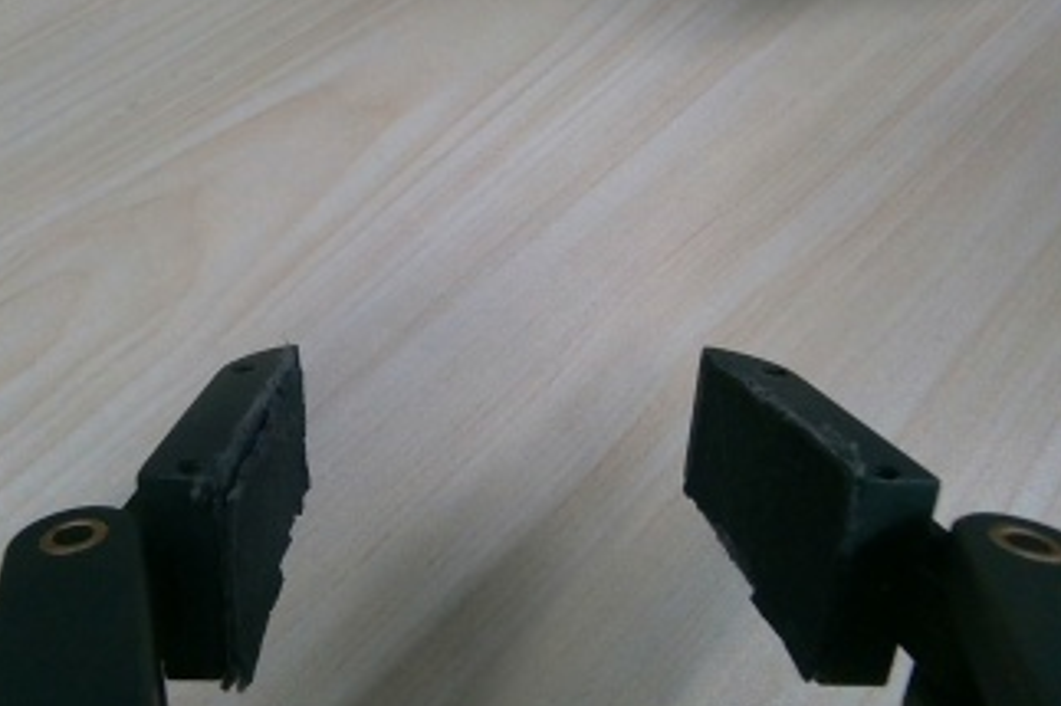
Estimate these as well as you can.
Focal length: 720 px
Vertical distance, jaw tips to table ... 31 mm
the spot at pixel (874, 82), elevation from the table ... 0 mm
